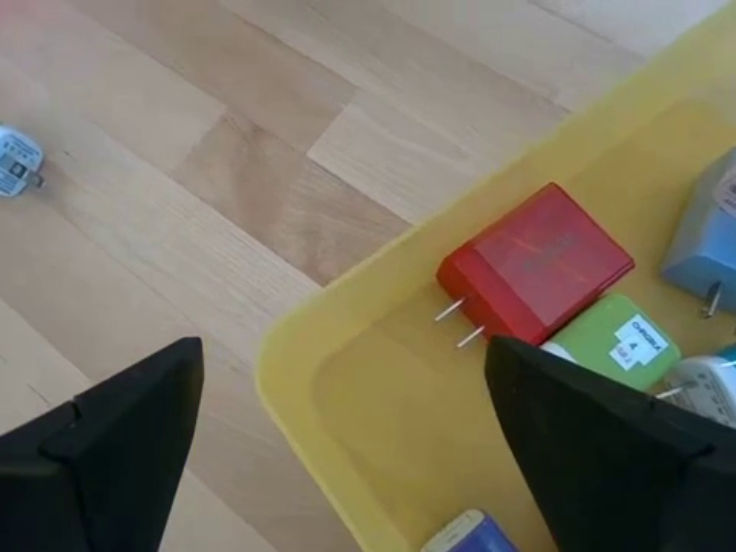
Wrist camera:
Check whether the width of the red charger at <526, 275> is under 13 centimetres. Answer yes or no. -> yes
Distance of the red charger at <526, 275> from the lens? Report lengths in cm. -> 18.3
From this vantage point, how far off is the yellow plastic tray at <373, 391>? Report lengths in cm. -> 20.3
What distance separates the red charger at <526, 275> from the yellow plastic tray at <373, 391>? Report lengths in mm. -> 75
